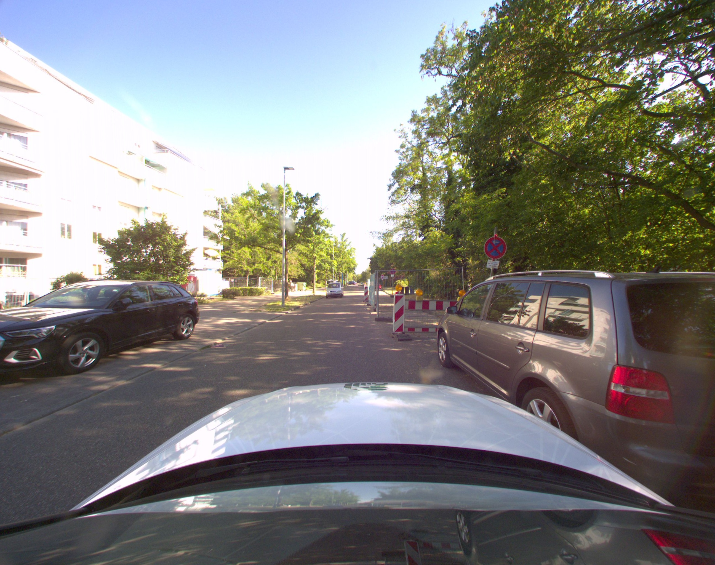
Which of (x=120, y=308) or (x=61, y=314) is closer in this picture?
(x=61, y=314)

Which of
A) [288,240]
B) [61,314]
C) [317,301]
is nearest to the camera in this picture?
[61,314]

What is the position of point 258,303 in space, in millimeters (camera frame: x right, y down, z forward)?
(-7489, 1578, 19244)

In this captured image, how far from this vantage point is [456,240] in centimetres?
1587

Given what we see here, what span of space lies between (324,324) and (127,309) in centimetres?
548

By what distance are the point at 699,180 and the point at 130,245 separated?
21788 millimetres

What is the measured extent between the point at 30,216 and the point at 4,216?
1078 millimetres

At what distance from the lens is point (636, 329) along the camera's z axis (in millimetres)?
1741

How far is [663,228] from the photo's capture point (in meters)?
7.27

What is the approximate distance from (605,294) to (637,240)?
21.2ft

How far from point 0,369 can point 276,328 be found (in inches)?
229

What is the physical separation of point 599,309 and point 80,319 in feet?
23.6

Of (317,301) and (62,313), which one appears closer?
(62,313)

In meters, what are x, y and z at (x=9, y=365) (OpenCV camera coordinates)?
(-5.29, 1.25, 4.01)

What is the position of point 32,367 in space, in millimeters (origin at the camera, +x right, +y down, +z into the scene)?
(-5099, 1311, 4134)

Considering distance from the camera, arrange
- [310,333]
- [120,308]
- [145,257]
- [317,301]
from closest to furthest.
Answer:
[120,308] → [310,333] → [145,257] → [317,301]

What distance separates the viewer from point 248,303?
18801 millimetres

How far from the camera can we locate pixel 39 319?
14.2 ft

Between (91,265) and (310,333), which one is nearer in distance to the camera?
(310,333)

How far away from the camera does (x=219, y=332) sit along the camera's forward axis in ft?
28.0

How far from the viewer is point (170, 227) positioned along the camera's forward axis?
1526 cm

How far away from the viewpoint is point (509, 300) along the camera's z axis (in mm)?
2872

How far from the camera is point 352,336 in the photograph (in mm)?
7476
